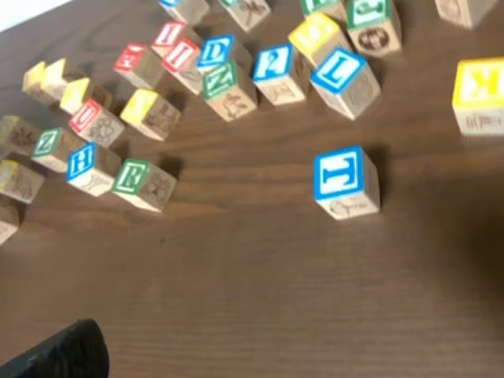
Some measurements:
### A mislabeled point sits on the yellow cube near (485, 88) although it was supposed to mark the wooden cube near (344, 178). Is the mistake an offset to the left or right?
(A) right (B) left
A

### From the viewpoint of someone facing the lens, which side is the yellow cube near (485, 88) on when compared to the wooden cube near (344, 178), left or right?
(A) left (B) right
A

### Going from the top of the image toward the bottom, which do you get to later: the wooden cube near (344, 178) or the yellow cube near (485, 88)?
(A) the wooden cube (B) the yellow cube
A

